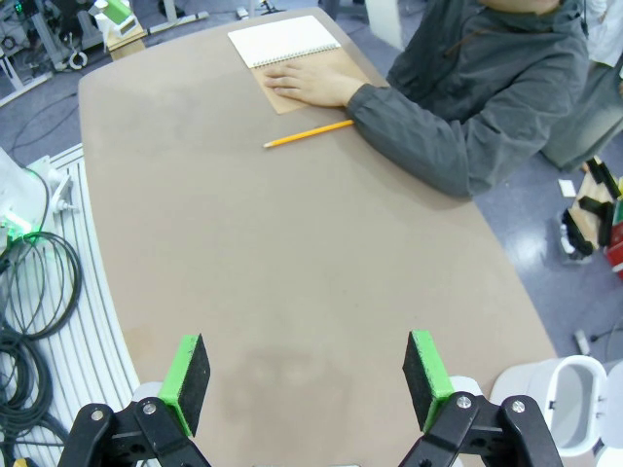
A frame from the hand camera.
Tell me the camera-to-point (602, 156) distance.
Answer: 193.4 cm.
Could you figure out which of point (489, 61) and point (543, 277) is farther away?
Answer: Point (543, 277).
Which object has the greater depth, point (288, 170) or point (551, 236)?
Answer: Point (551, 236).
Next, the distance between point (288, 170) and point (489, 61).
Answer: 39.6 cm.
